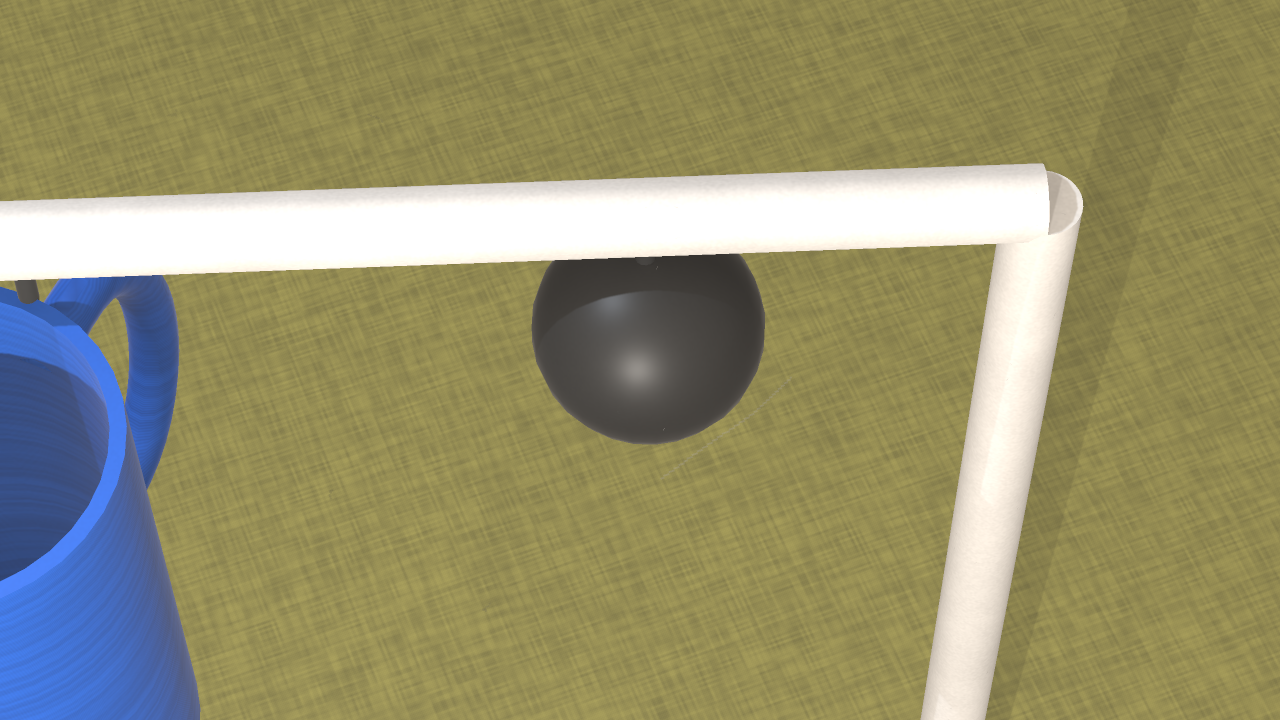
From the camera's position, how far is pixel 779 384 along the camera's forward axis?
3.509 ft

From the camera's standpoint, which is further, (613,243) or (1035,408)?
(1035,408)

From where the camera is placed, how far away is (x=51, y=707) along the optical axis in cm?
64.9

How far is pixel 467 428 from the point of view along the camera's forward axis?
1060 mm

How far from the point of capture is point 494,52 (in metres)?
1.137

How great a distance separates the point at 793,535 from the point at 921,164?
0.460 ft

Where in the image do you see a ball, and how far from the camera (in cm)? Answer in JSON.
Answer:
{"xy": [649, 342], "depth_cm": 63.7}

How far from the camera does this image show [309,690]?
39.84 inches

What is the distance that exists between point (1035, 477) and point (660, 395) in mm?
428

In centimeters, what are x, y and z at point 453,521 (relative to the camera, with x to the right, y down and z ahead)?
(-5.4, 4.7, 104.3)

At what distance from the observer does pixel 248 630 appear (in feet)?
3.354

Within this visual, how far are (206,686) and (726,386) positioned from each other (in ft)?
1.315

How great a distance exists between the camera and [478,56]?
1.136 metres

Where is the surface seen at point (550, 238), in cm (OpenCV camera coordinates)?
(-1.6, -2.1, 62.4)

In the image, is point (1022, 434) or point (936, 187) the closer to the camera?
point (936, 187)

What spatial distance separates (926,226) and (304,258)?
0.108 m

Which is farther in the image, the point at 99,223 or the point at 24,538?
the point at 24,538

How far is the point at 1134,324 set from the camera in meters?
1.082
